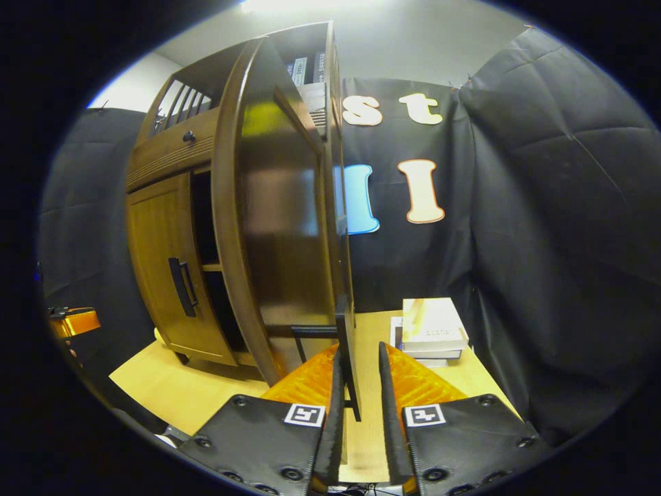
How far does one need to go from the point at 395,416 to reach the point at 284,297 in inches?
5.52

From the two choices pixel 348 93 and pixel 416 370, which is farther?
pixel 348 93

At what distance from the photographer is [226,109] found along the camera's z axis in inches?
3.99

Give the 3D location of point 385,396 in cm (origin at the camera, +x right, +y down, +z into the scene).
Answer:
(2.2, 7.7, 7.7)

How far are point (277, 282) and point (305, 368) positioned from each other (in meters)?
0.083

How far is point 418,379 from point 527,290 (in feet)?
2.701

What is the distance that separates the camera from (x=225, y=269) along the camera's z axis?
12.6 centimetres

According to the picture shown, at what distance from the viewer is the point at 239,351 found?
1.584 ft

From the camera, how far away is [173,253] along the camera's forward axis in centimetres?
39.4

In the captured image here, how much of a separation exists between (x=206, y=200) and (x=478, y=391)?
2.691ft

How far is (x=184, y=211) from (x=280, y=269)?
1.107 feet

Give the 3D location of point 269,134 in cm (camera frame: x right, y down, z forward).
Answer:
(-5.2, -10.2, 15.1)

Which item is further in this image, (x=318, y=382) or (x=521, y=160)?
(x=521, y=160)

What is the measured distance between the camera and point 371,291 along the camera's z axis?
0.978 m

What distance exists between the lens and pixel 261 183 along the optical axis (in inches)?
5.91

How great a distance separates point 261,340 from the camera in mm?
137

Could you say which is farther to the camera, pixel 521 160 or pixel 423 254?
pixel 423 254

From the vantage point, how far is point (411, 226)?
922 millimetres

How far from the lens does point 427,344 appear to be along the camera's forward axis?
1.546 ft

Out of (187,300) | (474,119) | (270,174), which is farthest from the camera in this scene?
(474,119)

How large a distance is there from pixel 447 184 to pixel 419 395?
3.351 ft

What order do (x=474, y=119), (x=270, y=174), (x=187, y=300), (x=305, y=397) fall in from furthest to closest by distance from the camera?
(x=474, y=119) → (x=187, y=300) → (x=270, y=174) → (x=305, y=397)

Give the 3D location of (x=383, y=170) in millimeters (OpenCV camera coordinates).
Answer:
(229, -397, 913)
